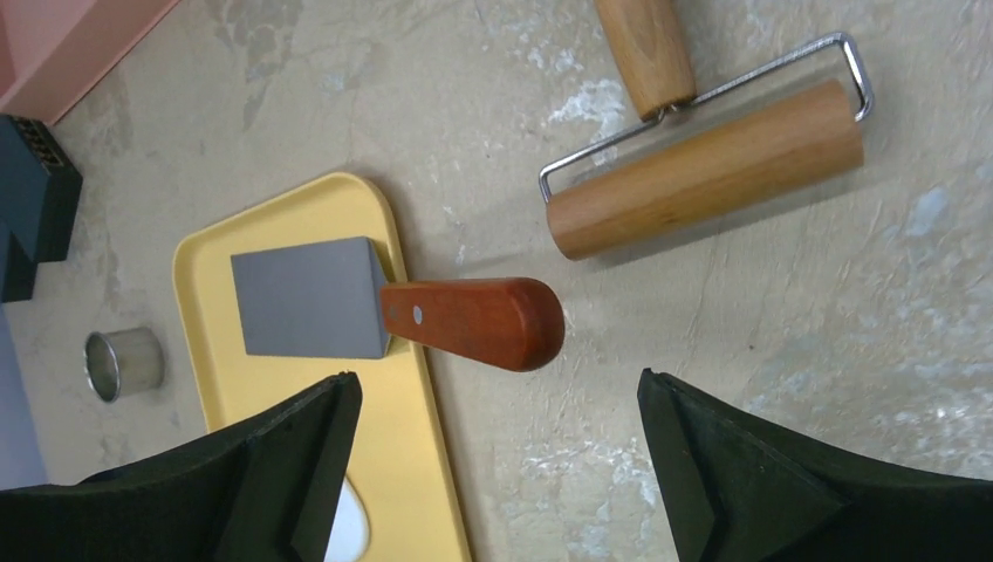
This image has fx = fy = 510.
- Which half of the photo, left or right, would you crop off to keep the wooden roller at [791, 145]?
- left
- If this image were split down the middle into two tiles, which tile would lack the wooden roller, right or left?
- left
